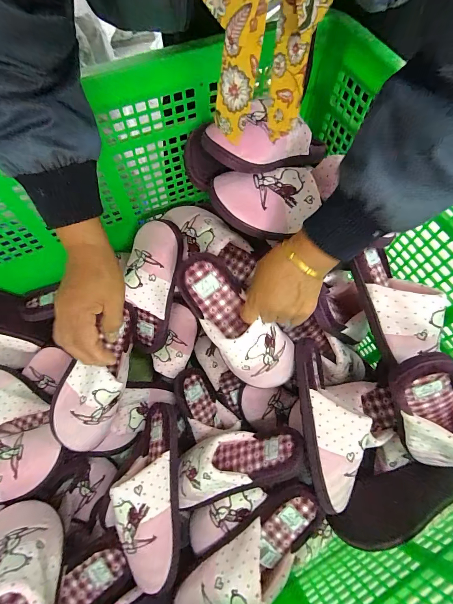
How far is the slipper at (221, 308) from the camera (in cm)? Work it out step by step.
Opposite edges: (182, 263), (285, 383)
Actual size across the view ~ 22.8 cm
Size in the image = sqrt((285 - 182)**2 + (383 - 263)**2) = 158 px
Focal length ~ 300 px
Depth = focal length * actual size / size in the image = 300 * 22.8 / 158 = 43.3 cm
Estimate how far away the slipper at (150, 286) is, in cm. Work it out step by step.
Opposite edges: (161, 220), (138, 347)
Actual size across the view ~ 22.5 cm
Size in the image = sqrt((161 - 138)**2 + (347 - 220)**2) = 129 px
Depth = focal length * actual size / size in the image = 300 * 22.5 / 129 = 52.3 cm
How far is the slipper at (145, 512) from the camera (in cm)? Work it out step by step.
Opposite edges: (155, 404), (153, 596)
Actual size across the view ~ 29.5 cm
Size in the image = sqrt((155 - 153)**2 + (596 - 404)**2) = 192 px
Depth = focal length * actual size / size in the image = 300 * 29.5 / 192 = 46.1 cm
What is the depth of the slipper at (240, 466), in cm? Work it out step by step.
Opposite edges: (178, 479), (301, 444)
Actual size across the view ~ 19.4 cm
Size in the image = sqrt((301 - 178)**2 + (479 - 444)**2) = 128 px
Depth = focal length * actual size / size in the image = 300 * 19.4 / 128 = 45.5 cm
